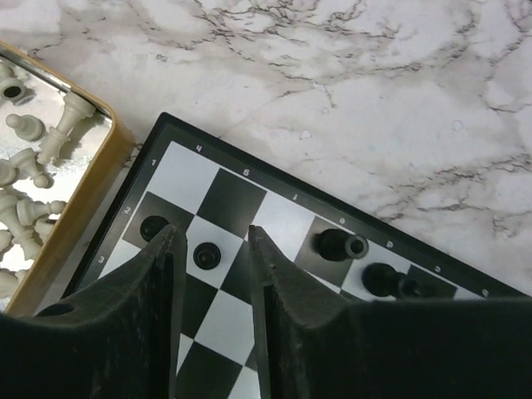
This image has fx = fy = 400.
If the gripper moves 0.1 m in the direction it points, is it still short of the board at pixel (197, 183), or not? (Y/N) N.
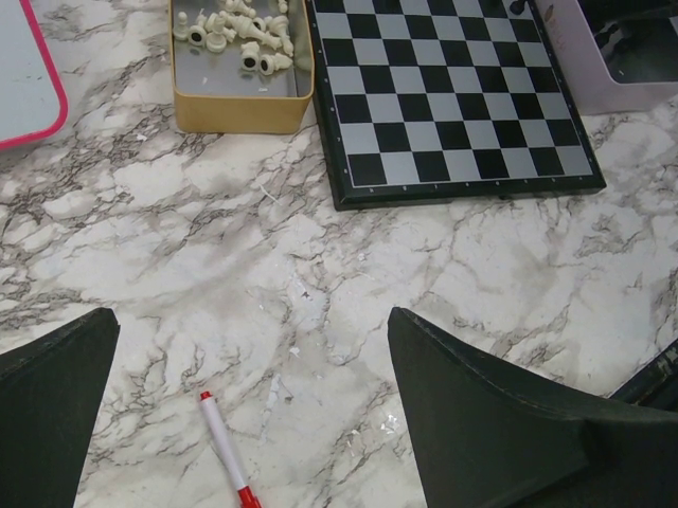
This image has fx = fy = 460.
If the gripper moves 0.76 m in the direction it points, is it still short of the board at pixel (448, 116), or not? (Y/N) N.
